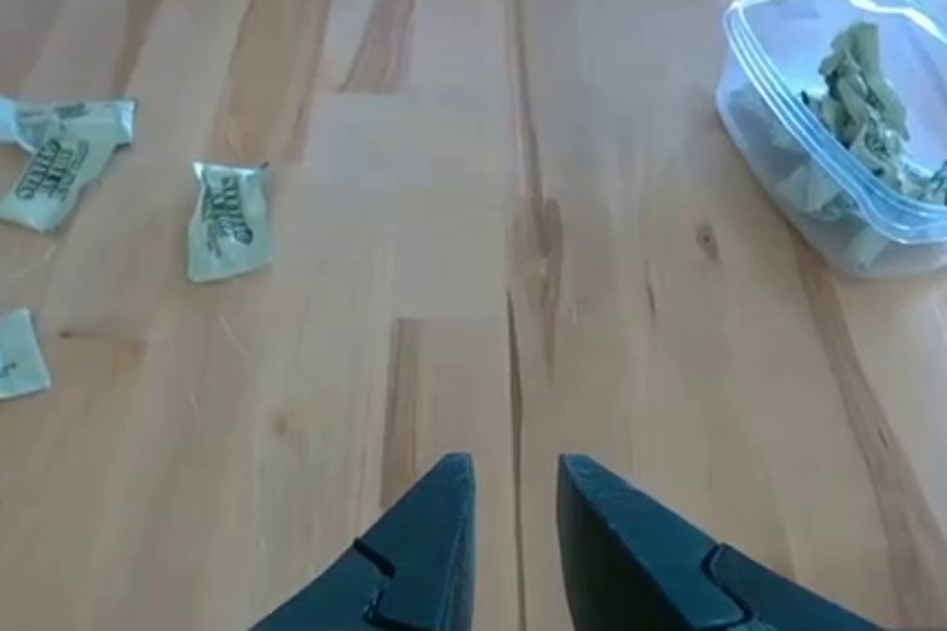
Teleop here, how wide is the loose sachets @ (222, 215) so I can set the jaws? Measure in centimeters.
3 centimeters
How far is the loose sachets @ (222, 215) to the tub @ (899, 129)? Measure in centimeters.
28 centimeters
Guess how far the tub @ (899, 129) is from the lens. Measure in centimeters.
30 centimeters
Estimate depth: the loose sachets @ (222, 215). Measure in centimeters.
29 centimeters
